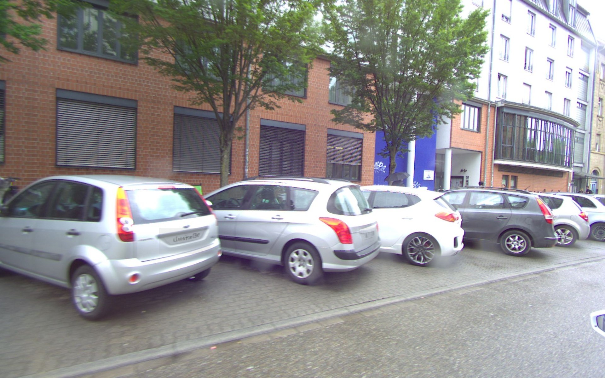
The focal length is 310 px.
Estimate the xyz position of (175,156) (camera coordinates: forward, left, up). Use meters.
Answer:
(12.40, 5.15, 1.34)

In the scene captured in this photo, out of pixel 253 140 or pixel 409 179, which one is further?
pixel 409 179

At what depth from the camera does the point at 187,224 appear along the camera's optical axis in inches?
148

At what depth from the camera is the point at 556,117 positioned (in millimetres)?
26025

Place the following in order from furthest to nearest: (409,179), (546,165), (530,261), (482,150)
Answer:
(546,165)
(482,150)
(409,179)
(530,261)

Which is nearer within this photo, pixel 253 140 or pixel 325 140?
pixel 253 140

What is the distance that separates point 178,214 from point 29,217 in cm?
181

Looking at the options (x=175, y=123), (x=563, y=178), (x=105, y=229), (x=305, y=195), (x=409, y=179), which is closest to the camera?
(x=105, y=229)

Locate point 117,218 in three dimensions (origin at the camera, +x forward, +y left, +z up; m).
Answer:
(3.21, 1.94, -0.27)

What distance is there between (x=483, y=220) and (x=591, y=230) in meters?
6.05

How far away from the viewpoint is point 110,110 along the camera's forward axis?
1116 centimetres

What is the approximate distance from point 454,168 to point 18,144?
25.4 metres

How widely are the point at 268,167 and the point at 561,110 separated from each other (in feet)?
99.4

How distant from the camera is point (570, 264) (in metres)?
6.66

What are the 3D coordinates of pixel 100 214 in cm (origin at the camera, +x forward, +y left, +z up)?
(320, 211, -24)

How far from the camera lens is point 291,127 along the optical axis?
14.8 m

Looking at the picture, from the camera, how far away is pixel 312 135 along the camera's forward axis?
1538 centimetres

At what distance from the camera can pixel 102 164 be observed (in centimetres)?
1110

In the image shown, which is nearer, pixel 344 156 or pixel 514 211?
pixel 514 211

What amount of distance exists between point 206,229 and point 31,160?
9.78 m

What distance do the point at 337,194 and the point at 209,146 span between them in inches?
385

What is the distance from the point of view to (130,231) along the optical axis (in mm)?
3208

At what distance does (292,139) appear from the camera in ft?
49.4
